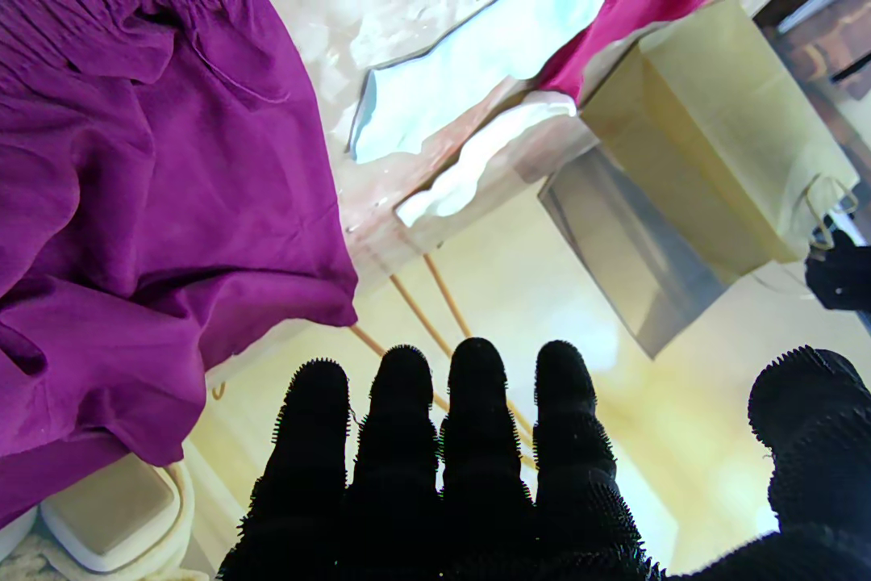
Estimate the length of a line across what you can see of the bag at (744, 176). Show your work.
Real span ~ 27.0 cm
Endpoints: (644, 38), (802, 256)
Span in pixels = sqrt((802 - 644)**2 + (256 - 38)**2) = 269 px
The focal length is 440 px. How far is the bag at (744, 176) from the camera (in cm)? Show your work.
Depth = focal length * real span / span in pixels = 440 * 27.0 / 269 = 44.2 cm
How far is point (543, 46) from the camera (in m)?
0.285
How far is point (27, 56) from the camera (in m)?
0.093
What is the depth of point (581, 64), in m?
0.339
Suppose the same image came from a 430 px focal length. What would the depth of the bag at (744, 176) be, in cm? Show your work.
Depth = focal length * real span / span in pixels = 430 * 27.0 / 269 = 43.2 cm
